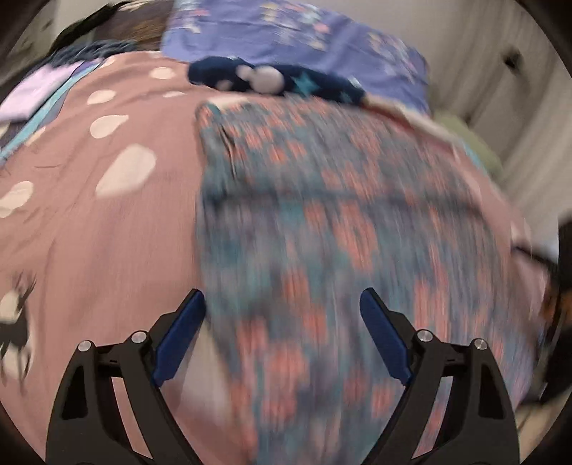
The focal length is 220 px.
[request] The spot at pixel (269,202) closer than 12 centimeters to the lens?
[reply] no
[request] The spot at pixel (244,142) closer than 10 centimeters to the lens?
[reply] no
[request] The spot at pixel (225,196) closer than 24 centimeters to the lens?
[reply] yes
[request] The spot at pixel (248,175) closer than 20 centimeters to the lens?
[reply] yes
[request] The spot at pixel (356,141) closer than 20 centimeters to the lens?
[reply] no
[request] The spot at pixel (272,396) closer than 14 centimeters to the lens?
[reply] yes
